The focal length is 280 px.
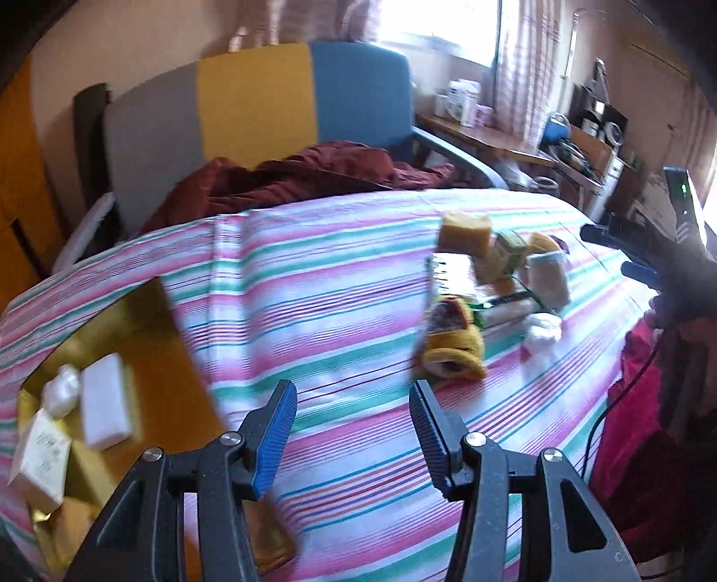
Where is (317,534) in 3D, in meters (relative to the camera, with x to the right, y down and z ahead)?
(-0.025, 0.156, 0.147)

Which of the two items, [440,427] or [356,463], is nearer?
[440,427]

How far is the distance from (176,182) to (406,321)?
0.889m

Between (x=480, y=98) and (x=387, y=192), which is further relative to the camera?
(x=480, y=98)

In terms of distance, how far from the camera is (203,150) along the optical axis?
67.7 cm

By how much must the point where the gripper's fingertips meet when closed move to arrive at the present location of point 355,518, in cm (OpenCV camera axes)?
(0.2, 11.0, 2.5)

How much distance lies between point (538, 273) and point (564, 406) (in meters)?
0.162

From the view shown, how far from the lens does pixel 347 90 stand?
0.704 meters

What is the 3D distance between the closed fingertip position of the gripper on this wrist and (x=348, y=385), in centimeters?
10.0

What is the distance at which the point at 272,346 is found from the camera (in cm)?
25.0

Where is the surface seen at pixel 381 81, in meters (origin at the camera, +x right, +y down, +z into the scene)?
(0.101, -0.819, 0.710)

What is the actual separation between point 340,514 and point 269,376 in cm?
13.1

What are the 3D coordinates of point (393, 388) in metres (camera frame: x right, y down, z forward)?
(0.035, 0.064, 0.227)

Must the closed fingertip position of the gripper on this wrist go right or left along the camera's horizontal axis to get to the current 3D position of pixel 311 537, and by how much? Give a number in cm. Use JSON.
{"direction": "left", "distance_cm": 2.9}

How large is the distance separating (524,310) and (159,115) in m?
1.067

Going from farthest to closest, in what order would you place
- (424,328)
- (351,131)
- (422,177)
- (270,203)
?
(351,131), (422,177), (270,203), (424,328)

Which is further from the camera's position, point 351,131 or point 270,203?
point 351,131

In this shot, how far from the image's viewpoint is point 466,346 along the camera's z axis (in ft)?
0.716

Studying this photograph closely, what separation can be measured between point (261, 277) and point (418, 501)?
0.910ft

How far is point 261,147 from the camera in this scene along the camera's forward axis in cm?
74.3

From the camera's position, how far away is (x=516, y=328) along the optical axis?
0.276 m

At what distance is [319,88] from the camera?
674mm

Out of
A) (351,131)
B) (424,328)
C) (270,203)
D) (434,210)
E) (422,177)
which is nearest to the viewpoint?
(424,328)

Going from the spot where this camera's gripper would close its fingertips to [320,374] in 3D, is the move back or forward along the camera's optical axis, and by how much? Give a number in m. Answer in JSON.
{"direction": "forward", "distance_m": 0.101}

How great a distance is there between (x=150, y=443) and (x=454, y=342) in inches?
11.15

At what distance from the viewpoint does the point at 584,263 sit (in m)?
0.384

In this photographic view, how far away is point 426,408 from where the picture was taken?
95 mm
